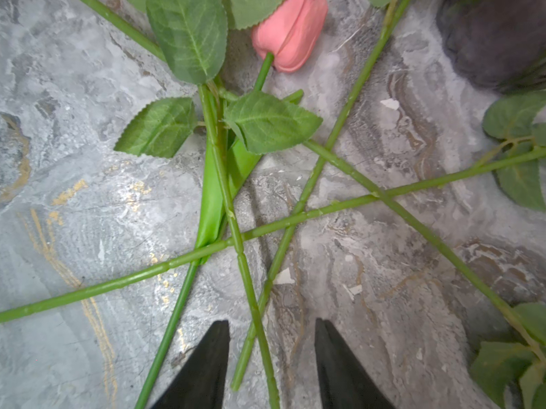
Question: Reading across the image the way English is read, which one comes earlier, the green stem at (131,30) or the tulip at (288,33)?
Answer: The green stem

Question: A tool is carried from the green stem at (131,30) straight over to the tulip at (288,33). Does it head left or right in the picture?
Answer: Right

